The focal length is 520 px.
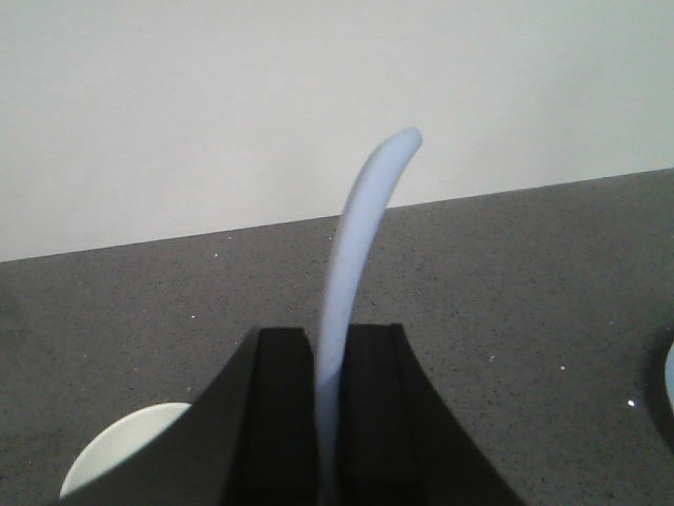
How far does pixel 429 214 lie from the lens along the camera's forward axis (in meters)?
0.675

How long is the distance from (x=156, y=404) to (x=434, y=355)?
25.4cm

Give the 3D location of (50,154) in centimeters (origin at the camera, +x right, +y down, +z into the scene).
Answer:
(-31.8, -9.0, 60.9)

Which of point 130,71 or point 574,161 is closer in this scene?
point 130,71

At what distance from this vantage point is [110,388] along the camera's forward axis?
487mm

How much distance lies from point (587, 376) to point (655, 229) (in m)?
0.256

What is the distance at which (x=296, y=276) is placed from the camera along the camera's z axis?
59.5 centimetres

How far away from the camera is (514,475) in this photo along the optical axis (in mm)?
382

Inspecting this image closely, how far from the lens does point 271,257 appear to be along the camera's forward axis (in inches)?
24.80

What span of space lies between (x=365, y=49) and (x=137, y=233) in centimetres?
36.9

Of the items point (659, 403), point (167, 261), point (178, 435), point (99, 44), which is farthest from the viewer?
point (167, 261)

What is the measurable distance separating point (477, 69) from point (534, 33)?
0.071 metres

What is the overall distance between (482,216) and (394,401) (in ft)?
1.969

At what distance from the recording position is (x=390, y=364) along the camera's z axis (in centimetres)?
10.0

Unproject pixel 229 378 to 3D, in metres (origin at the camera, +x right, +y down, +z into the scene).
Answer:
(-0.016, 0.025, 0.090)

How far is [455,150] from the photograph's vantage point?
0.661m

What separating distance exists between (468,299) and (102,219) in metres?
0.455

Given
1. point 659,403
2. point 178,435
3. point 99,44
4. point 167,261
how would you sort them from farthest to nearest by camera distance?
1. point 167,261
2. point 99,44
3. point 659,403
4. point 178,435

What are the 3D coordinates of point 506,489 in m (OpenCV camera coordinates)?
(0.024, 0.034, 0.069)

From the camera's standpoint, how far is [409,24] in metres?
0.575

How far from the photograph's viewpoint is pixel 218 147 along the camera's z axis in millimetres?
626

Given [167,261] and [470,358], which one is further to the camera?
[167,261]

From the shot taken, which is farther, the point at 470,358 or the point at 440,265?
the point at 440,265
